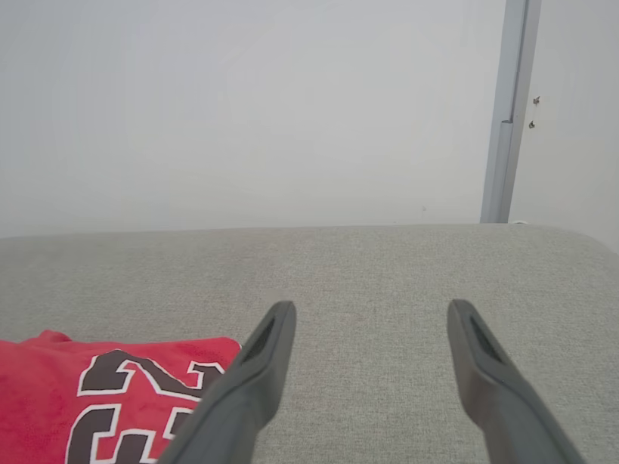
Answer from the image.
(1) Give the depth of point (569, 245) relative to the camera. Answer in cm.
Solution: ~41.2 cm
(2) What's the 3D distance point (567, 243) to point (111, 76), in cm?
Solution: ~70.4 cm
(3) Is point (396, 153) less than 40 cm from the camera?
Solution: no
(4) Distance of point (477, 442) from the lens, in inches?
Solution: ~8.3 in
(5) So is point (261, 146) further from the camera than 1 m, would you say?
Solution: no
